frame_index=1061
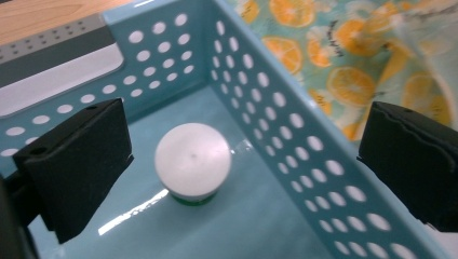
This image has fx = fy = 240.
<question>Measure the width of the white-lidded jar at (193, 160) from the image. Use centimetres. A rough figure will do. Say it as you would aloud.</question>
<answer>Four centimetres.</answer>
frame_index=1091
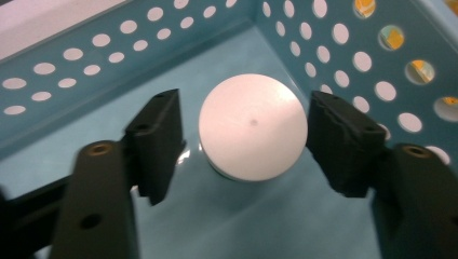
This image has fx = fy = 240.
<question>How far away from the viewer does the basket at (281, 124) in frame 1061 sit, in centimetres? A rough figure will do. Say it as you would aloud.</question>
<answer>Fourteen centimetres.</answer>
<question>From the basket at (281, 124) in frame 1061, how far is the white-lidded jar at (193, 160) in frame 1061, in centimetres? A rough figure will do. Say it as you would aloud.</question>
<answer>Six centimetres.</answer>
